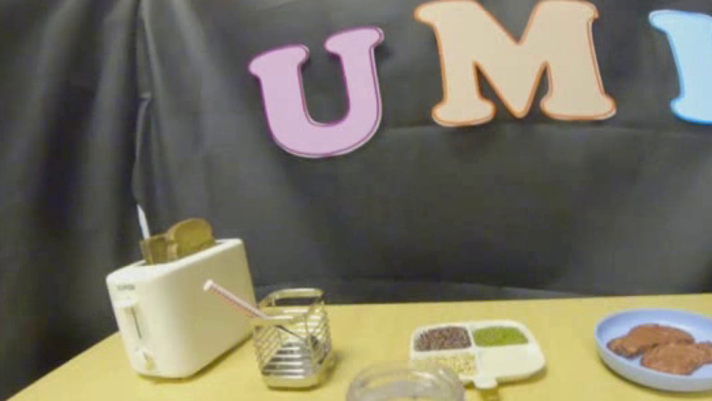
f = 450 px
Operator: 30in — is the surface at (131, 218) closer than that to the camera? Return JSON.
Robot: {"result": false}
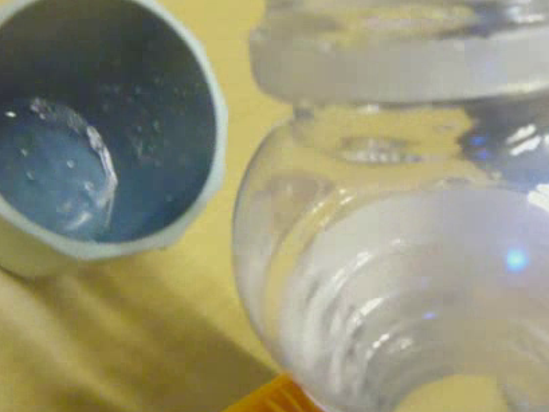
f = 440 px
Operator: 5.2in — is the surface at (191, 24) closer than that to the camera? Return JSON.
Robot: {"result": false}
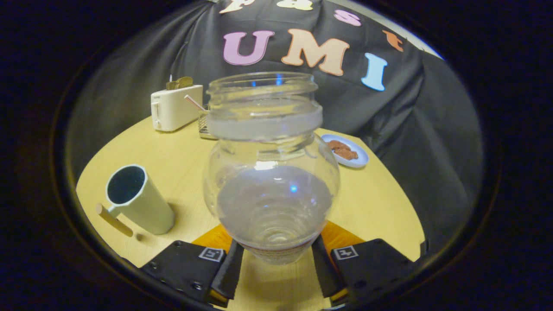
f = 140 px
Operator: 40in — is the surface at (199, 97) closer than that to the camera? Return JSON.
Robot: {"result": true}
